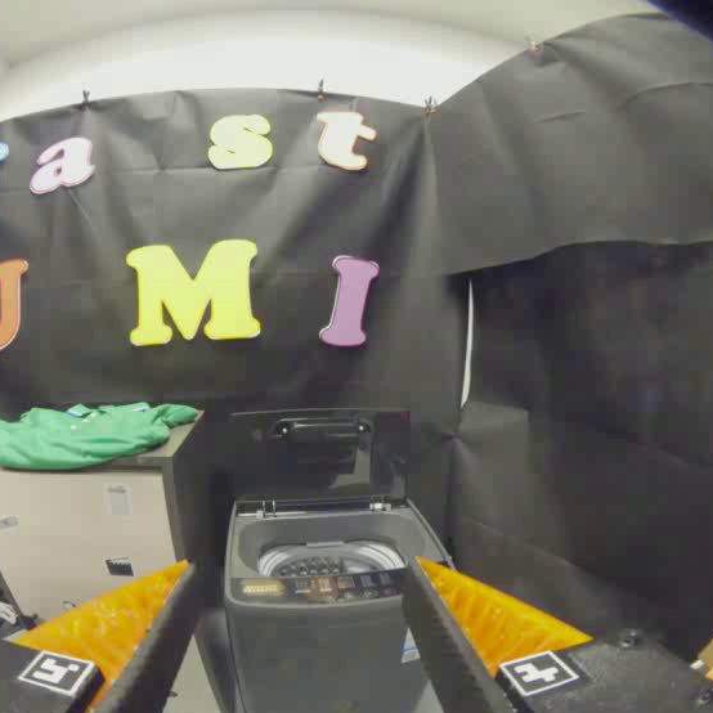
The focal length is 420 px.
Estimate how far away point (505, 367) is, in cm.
103.4
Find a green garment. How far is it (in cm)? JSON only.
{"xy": [71, 438], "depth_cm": 54.8}
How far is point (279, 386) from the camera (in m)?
1.195
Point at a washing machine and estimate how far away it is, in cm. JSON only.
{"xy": [328, 532], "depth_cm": 81.3}
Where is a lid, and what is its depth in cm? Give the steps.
Pixel: (317, 454)
Opposite edges: (228, 456), (408, 456)
Size in pixels = 408 − 228 = 180 px
Physical size ≈ 37.0 cm
Depth = focal length × physical size / size in pixels = 420 × 37.0 / 180 = 86.3 cm
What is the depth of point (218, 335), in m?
1.096
